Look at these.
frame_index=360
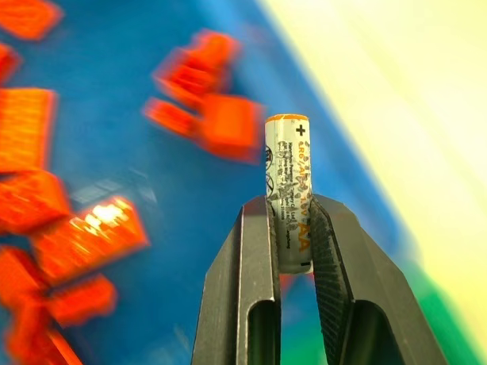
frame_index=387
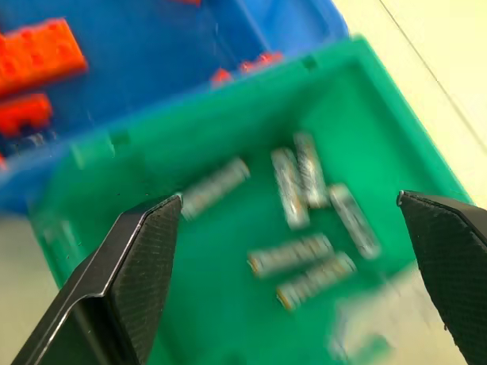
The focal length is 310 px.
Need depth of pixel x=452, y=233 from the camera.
0.074 metres, roughly.
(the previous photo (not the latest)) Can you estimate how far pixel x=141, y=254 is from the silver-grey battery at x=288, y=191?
Around 0.118 metres.
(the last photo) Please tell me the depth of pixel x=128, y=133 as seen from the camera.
0.118 metres.
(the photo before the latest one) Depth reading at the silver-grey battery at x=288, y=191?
Its depth is about 0.092 metres.
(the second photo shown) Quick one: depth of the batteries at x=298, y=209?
Around 0.198 metres.
